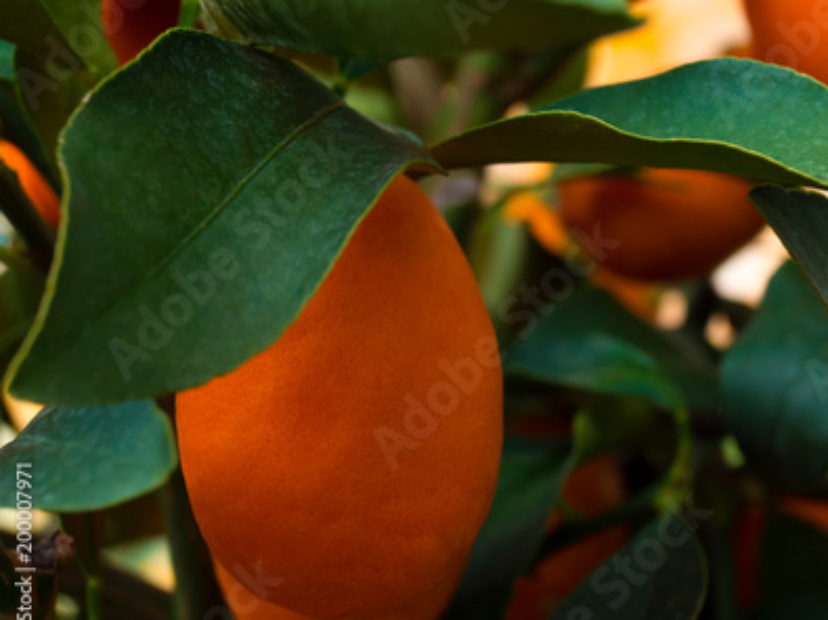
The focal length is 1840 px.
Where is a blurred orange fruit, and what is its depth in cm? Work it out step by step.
Location: (659, 220)
Edge pixels: (564, 218), (761, 223)
Size in pixels = √((761 − 564)² + (223 − 218)²) = 197 px
Real size ≈ 2.7 cm
Distance from the camera = focal length × real size / size in pixels = 1840 × 2.7 / 197 = 25.2 cm
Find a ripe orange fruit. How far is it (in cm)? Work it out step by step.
Location: (357, 430)
Edge pixels: (286, 606), (441, 216)
Size in pixels = √((441 − 286)² + (606 − 216)²) = 420 px
Real size ≈ 3.5 cm
Distance from the camera = focal length × real size / size in pixels = 1840 × 3.5 / 420 = 15.3 cm
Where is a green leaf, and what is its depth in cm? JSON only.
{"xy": [728, 135], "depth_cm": 14.9}
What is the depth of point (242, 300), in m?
0.14
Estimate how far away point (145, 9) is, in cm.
16.8
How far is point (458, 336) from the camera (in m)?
0.15
